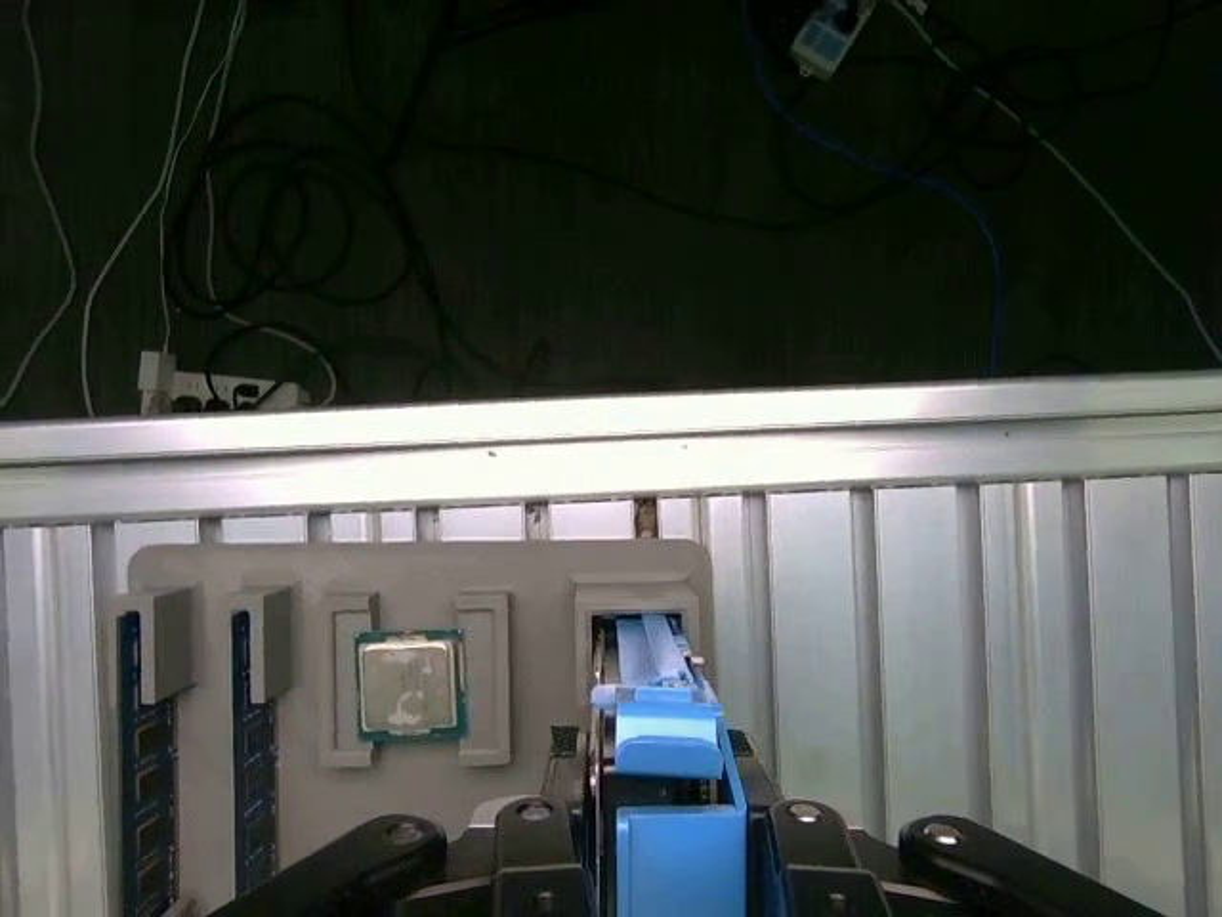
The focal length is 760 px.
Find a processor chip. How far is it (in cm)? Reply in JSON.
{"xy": [411, 684], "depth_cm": 25.6}
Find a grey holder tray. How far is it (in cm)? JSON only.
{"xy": [212, 575], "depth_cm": 26.7}
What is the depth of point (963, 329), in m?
1.12
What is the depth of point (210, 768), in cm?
26.6
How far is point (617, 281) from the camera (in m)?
1.11
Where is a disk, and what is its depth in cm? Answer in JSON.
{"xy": [669, 734], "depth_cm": 12.5}
